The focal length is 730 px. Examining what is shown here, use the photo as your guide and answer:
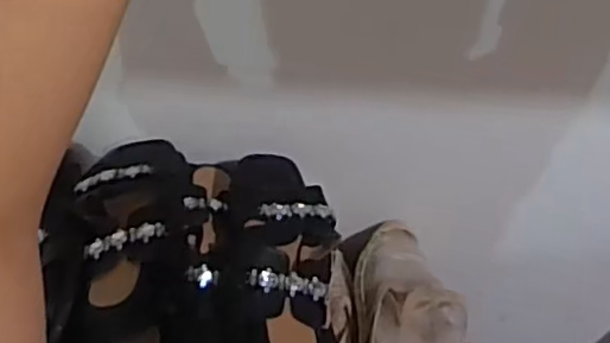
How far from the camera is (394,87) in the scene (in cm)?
78.0

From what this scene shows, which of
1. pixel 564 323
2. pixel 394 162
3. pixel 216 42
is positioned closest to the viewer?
pixel 216 42

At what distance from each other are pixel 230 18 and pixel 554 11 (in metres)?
0.319

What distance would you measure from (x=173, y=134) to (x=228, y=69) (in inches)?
4.93

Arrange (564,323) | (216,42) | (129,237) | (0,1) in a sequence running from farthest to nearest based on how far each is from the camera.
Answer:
(564,323) > (216,42) > (129,237) > (0,1)

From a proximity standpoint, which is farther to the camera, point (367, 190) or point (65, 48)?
point (367, 190)

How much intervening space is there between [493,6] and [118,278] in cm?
44.1

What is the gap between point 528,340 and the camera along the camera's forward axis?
1.031 m

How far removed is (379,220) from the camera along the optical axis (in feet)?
2.969

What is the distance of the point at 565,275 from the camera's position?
95.8 cm

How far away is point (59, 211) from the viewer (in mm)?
724

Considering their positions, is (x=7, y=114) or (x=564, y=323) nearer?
(x=7, y=114)

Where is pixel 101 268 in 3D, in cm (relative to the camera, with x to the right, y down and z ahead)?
(-18.5, 8.8, 66.6)

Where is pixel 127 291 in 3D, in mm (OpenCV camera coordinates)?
(-156, 105, 642)

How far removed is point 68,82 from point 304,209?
18.35 inches

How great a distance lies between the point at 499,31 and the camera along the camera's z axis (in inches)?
29.18

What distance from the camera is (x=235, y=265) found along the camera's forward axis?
27.42 inches

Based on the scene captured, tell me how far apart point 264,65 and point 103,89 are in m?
0.187

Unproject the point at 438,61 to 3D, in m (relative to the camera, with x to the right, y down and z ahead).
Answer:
(0.138, -0.114, 0.760)

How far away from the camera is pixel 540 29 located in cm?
73.8

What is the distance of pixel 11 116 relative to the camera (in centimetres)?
28.0

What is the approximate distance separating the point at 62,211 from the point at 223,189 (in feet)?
0.558

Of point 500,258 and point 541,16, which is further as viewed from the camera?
point 500,258
